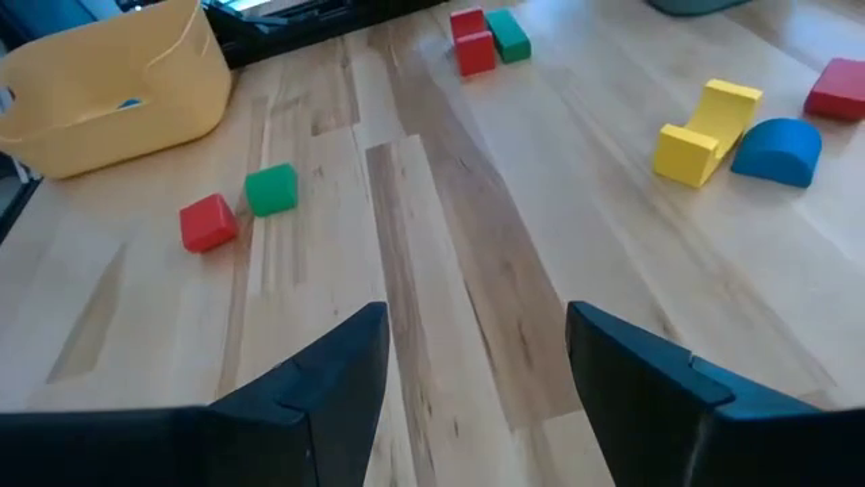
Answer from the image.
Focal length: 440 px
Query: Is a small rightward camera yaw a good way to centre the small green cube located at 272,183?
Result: No
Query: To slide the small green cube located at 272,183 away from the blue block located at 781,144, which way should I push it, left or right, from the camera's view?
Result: Left
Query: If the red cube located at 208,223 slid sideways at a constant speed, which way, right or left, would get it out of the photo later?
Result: Right
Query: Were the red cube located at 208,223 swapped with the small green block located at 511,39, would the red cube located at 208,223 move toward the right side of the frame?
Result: Yes
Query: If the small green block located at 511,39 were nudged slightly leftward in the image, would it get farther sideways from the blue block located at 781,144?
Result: Yes
